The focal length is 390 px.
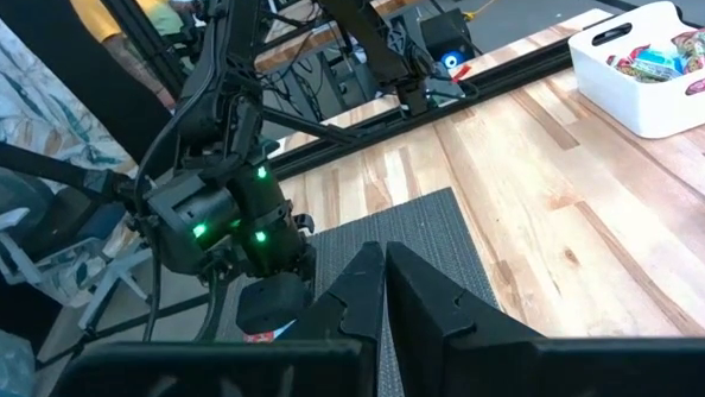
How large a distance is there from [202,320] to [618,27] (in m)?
1.871

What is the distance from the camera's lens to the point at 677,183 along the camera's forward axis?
16.03 inches

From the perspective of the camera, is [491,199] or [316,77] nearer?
[491,199]

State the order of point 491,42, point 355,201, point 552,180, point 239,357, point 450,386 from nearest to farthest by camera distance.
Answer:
point 239,357 → point 450,386 → point 552,180 → point 355,201 → point 491,42

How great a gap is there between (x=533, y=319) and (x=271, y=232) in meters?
0.265

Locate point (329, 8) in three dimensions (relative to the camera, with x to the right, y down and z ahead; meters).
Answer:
(-0.032, -0.262, 0.530)

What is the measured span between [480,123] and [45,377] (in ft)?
8.028

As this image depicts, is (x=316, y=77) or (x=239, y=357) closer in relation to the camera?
(x=239, y=357)

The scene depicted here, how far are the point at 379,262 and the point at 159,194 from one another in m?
0.271

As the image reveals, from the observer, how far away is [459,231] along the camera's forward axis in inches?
18.97

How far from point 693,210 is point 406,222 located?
308 mm

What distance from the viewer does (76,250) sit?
74.61 inches

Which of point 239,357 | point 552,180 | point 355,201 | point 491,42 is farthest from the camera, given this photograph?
point 491,42

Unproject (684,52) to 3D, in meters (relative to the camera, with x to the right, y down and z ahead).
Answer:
(0.409, -0.179, 0.468)

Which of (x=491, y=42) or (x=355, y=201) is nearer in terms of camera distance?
(x=355, y=201)

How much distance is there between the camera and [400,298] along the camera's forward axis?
0.282ft

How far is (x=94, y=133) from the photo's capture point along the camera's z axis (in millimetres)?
2890

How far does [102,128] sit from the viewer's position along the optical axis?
2.981 metres

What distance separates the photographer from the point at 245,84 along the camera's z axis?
350 mm

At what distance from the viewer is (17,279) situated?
1.843 metres

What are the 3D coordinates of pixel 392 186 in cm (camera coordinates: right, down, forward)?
(6.3, -2.0, 60.9)

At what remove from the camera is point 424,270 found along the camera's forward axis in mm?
85

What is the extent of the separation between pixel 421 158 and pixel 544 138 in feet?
0.598
